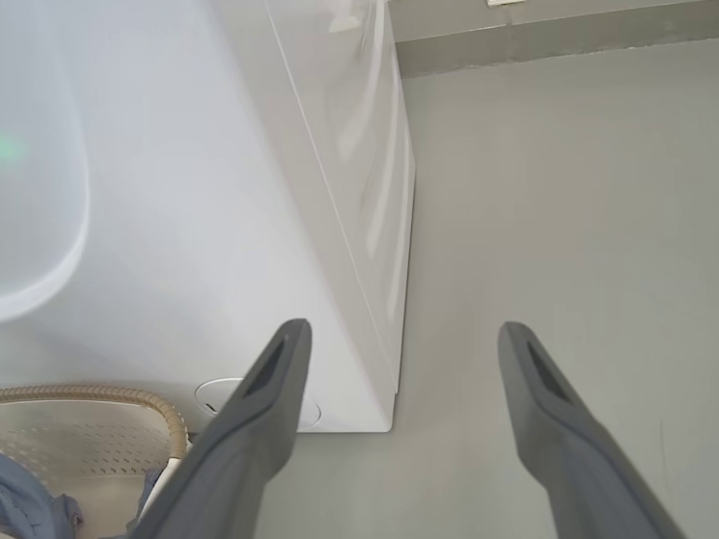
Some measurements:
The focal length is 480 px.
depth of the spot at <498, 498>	389 millimeters
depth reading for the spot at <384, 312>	433 millimeters
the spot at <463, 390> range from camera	461 millimeters
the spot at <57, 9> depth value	179 millimeters
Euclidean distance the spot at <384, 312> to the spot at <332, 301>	146 millimeters
